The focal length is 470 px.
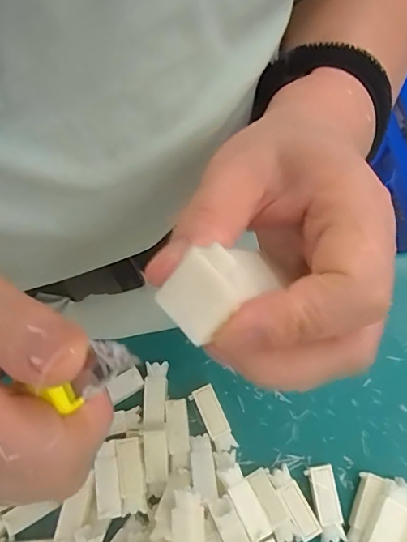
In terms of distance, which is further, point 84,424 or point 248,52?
point 248,52

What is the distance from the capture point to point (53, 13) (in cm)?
16.4

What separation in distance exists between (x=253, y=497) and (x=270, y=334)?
0.32 m

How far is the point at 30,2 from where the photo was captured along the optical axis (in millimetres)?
161

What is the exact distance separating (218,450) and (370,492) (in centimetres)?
13.7

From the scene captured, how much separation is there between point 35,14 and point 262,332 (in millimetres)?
134

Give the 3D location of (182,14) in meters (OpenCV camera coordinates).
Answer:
(-0.008, -0.095, 0.174)

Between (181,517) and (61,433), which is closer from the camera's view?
(61,433)

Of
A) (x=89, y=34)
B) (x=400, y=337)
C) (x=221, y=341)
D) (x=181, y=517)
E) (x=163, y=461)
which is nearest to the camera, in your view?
(x=221, y=341)

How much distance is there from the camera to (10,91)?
17.7 cm

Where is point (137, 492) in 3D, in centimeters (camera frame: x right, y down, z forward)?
(-5.6, 18.9, 39.7)

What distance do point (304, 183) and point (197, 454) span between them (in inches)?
13.17

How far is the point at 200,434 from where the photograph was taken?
42.6 centimetres

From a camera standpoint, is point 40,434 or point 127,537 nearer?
point 40,434

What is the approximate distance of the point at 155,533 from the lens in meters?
0.38

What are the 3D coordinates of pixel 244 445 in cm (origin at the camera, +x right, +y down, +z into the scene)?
(3.9, 16.4, 43.8)

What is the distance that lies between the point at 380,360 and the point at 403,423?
0.200ft

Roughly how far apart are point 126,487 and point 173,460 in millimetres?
45

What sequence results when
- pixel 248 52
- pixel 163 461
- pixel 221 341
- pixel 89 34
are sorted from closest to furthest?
pixel 221 341 → pixel 89 34 → pixel 248 52 → pixel 163 461

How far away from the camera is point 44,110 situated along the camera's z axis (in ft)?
0.59

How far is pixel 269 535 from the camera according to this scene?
382 millimetres

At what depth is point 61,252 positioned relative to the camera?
20.1 cm

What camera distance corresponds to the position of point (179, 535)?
1.197ft
